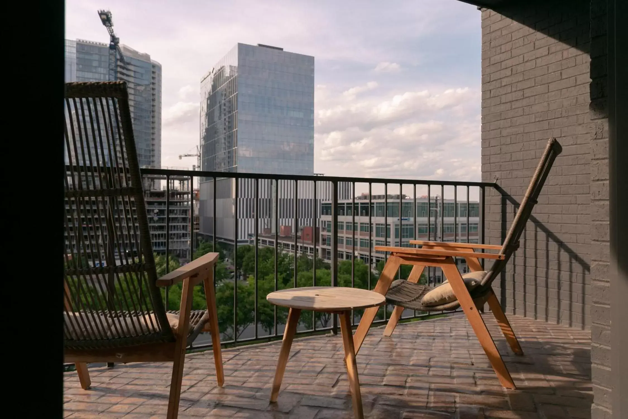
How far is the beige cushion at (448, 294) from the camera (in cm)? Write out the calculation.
Endpoints: (426, 306), (484, 270)
Physical size ≈ 34.4 cm
Apparent size = √((484 − 426)² + (306 − 270)²) = 68 px
Focal length ≈ 450 px
Distance = focal length × physical size / apparent size = 450 × 34.4 / 68 = 227.6 cm
